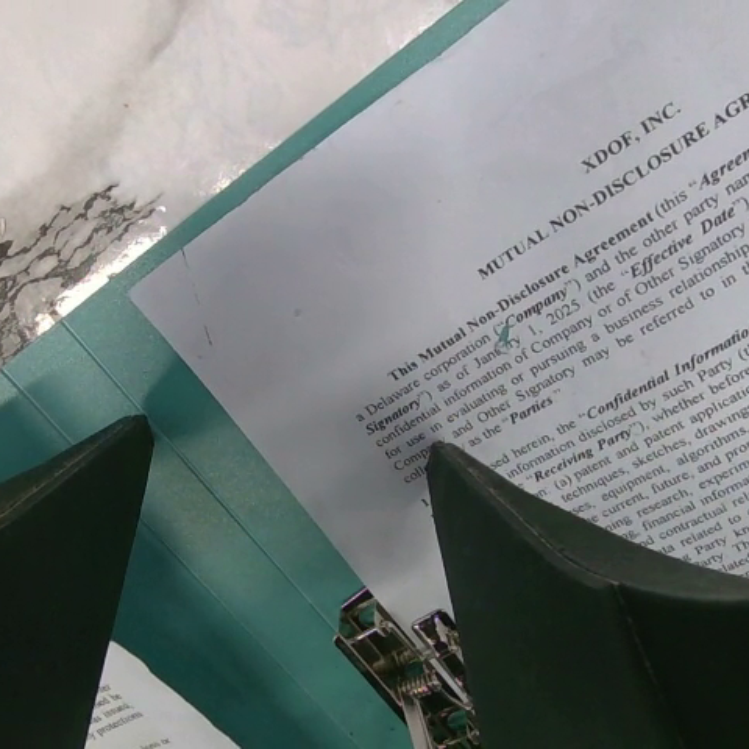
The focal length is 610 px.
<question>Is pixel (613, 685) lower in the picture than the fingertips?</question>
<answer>yes</answer>
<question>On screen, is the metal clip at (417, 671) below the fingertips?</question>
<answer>yes</answer>
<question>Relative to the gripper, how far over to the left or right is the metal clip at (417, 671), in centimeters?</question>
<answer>4.0 right</answer>
